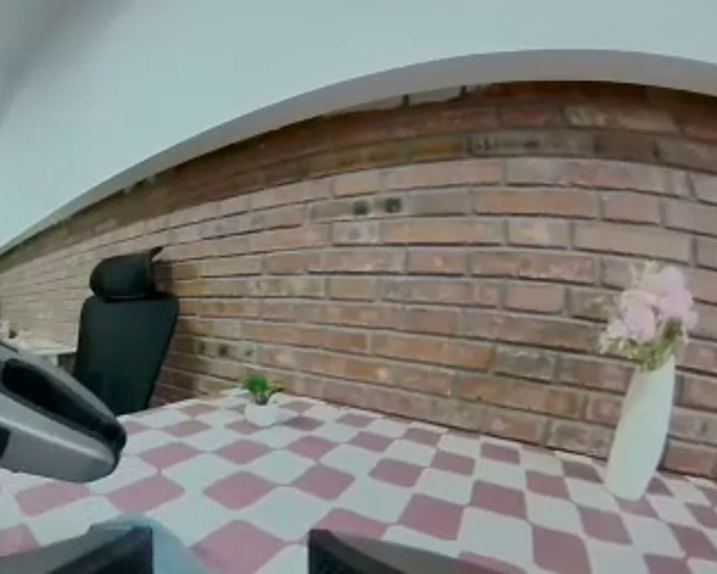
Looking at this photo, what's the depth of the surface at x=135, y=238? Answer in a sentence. The camera sees the surface at x=135, y=238 at a depth of 1104 millimeters.
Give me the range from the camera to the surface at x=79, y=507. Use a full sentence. The camera's distance to the surface at x=79, y=507 comes out to 207 millimeters.
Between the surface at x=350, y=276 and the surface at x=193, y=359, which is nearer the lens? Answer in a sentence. In the depth comparison of the surface at x=193, y=359 and the surface at x=350, y=276, the closer one is the surface at x=350, y=276.
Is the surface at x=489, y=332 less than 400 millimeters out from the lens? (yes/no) no
